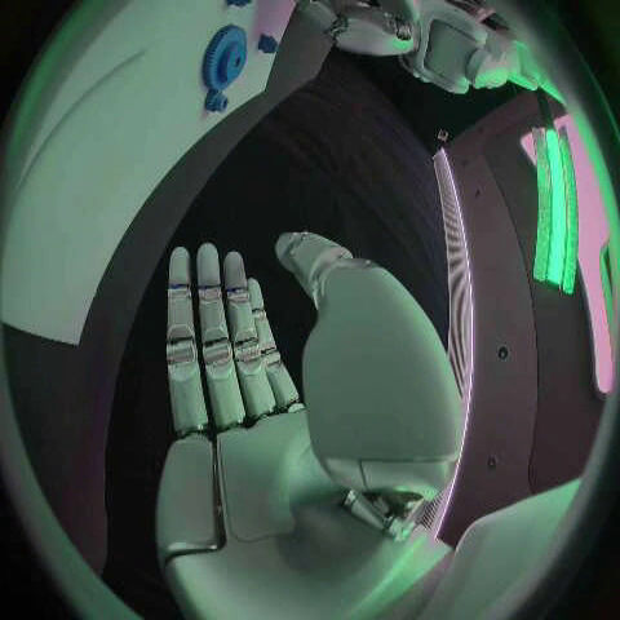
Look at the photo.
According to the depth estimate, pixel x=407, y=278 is 99.7 centimetres from the camera.
